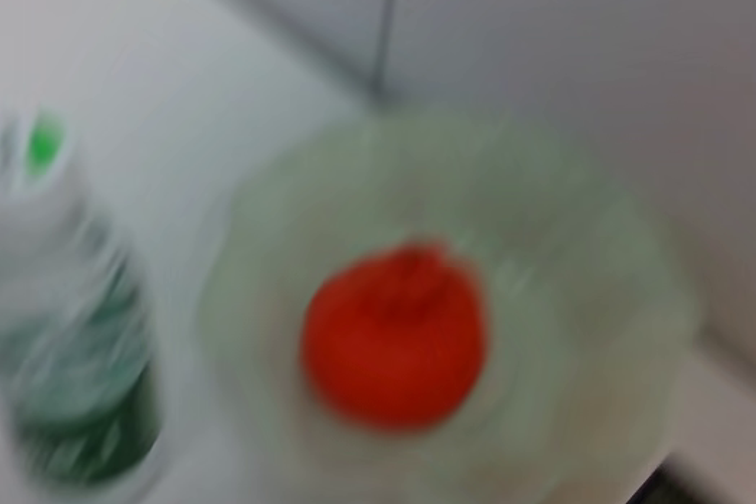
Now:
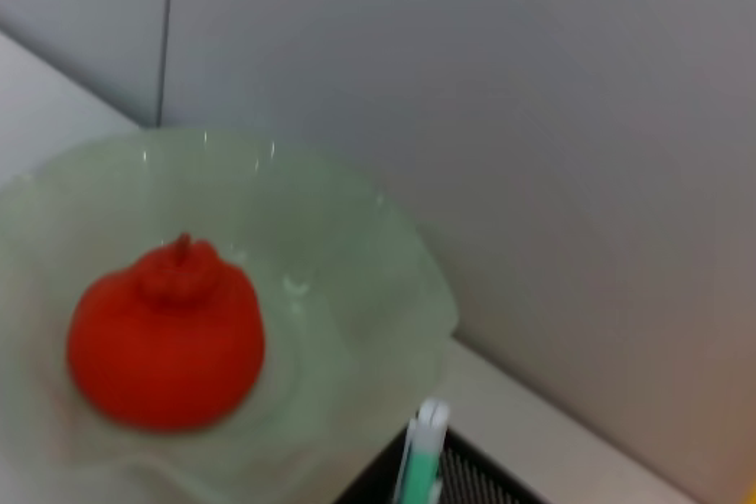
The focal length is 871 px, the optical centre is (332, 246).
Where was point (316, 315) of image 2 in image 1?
[537, 310]
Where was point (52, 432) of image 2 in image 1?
[287, 426]
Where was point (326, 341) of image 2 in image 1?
[548, 338]
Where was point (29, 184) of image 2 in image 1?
[260, 187]
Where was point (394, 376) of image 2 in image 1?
[624, 387]
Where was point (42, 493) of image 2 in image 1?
[281, 486]
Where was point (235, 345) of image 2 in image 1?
[460, 354]
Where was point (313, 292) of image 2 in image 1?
[534, 285]
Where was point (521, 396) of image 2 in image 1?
out of view
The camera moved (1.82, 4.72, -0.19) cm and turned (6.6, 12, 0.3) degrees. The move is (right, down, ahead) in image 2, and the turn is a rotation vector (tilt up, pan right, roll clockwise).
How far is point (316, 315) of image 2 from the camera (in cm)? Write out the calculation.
In image 1: (537, 310)
Lens distortion: small
Corrected for the turn = (537, 310) rotated by (-6.6, -12, -0.3) degrees = (353, 409)
Shift in y = 409 − 315 = 94 px
Pixels from centre = 409 − 246 = 163 px
Depth = (focal length × move down − pixels from centre × move ahead) ÷ shift = (871 × 4.72 − 163 × (-0.19)) ÷ 94 = (4111.12 − (-30.97)) ÷ 94 = 4142.09 ÷ 94 = 44.1 cm
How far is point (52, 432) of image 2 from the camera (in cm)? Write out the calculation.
In image 1: (287, 426)
Lens distortion: small
Corrected for the turn = (287, 426) rotated by (-6.6, -12, -0.3) degrees = (96, 543)
Shift in y = 543 − 432 = 111 px
Pixels from centre = 543 − 246 = 297 px
Depth = (focal length × move down − pixels from centre × move ahead) ÷ shift = (871 × 4.72 − 297 × (-0.19)) ÷ 111 = (4111.12 − (-56.43)) ÷ 111 = 4167.55 ÷ 111 = 37.5 cm
